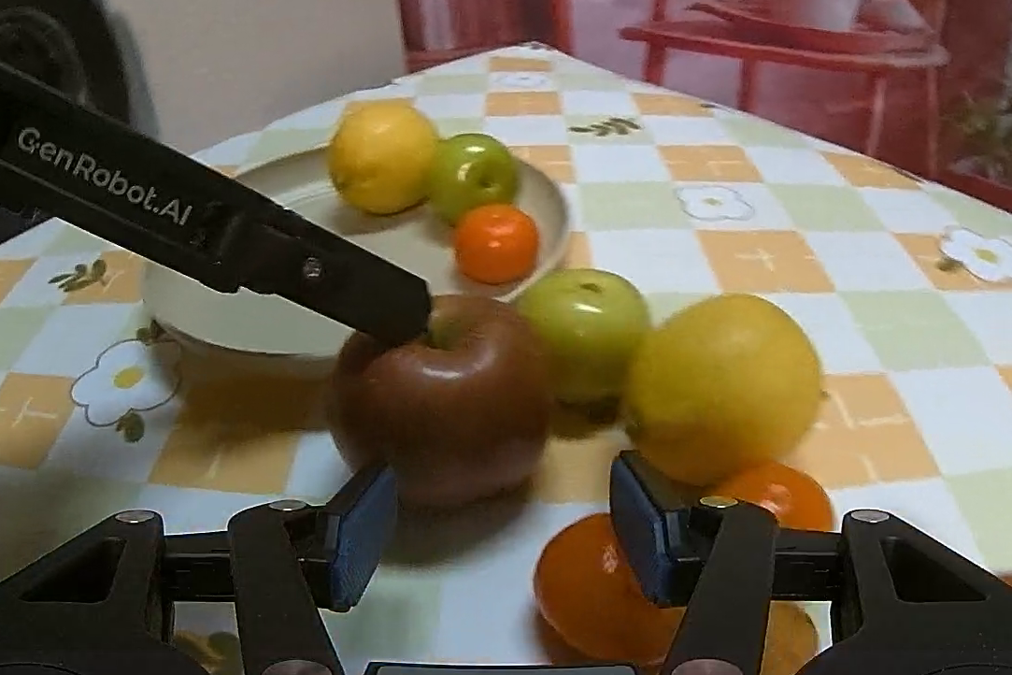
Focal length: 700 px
Which is the wider of the two in real life, the lemon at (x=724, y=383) or the orange fruit at (x=496, y=240)? Answer: the lemon
Toward the plate at (x=257, y=324): does the lemon go closer to the camera or farther from the camera? Answer: farther
To get the orange fruit at (x=496, y=240) to the lemon, which way does it have to go in the frame: down or up? Answer: down
To get the red apple to the orange fruit at (x=496, y=240), which way does it have to go in the frame: down or up? Answer: up
Would a robot that picked up the orange fruit at (x=496, y=240) and carried it to the lemon need to move it farther from the camera or closer to the camera? Answer: closer
In comparison to the orange fruit at (x=496, y=240), how is the red apple placed relative to the camera: closer or farther? Answer: closer
For horizontal centring in the photo, must the plate at (x=257, y=324) travel left or right? Answer: right
